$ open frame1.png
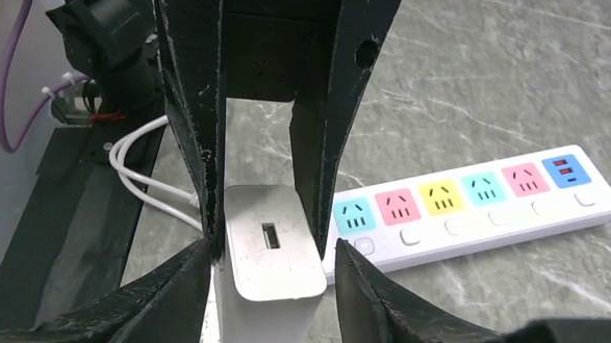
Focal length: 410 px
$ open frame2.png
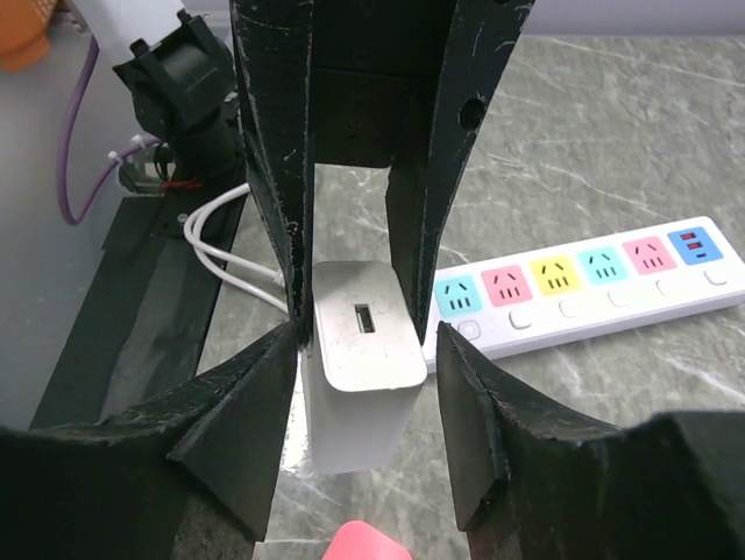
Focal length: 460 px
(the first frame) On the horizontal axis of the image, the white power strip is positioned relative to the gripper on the right.
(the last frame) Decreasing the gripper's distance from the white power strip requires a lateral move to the right.
